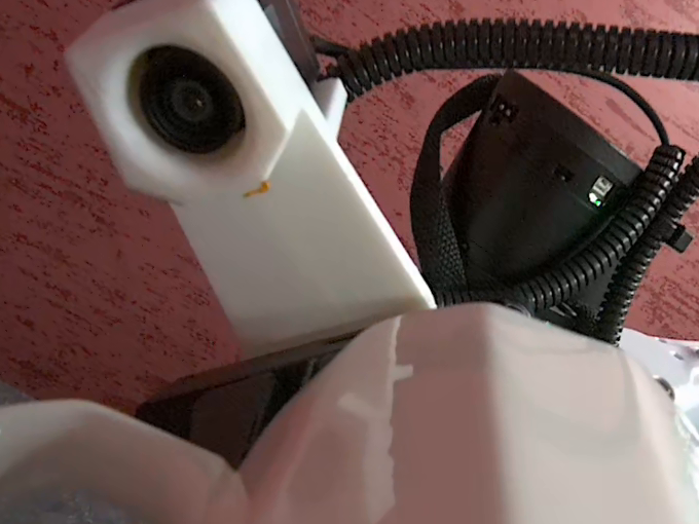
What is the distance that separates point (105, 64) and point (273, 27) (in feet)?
0.11

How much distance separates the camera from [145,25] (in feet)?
0.46

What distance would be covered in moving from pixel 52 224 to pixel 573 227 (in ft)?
2.13

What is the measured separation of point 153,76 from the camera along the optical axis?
0.15 metres

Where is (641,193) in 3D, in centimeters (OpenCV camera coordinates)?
(9.3, -2.0, 21.4)

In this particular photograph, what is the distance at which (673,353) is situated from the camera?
30.0cm

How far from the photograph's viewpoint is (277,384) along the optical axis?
0.510 feet

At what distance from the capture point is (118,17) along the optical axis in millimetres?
146

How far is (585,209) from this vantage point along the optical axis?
21.3 centimetres

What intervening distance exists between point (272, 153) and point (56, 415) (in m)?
0.06

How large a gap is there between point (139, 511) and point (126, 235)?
2.222 feet

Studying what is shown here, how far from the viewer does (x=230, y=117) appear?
148 millimetres

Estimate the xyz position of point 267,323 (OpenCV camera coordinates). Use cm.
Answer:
(-1.8, 1.5, 17.3)

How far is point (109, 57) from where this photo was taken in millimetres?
143

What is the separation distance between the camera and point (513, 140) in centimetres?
21.8

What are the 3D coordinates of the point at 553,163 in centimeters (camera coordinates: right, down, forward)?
(6.3, -2.7, 21.2)
